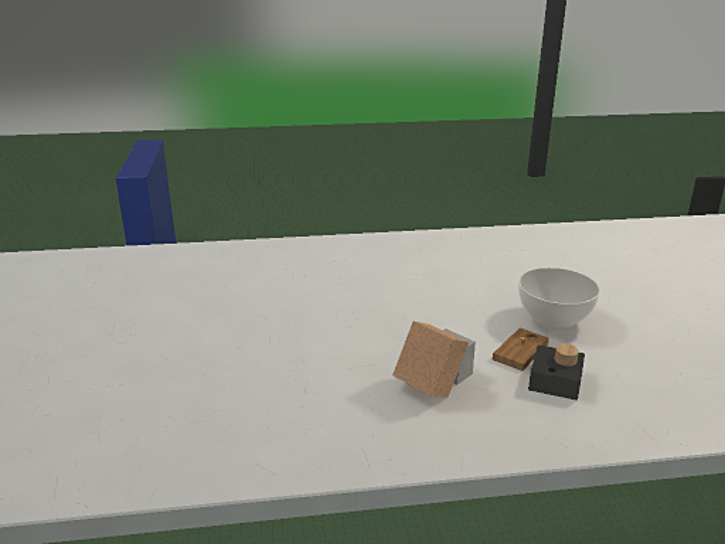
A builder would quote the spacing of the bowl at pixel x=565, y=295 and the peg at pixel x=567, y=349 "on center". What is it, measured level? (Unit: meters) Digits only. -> 0.143
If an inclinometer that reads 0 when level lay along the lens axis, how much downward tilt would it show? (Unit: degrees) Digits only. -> 26
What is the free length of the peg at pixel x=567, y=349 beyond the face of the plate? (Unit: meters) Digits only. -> 0.015
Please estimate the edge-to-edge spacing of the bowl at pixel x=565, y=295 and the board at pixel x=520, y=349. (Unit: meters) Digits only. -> 0.021
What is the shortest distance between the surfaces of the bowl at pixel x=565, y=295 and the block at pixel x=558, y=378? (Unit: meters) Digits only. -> 0.064
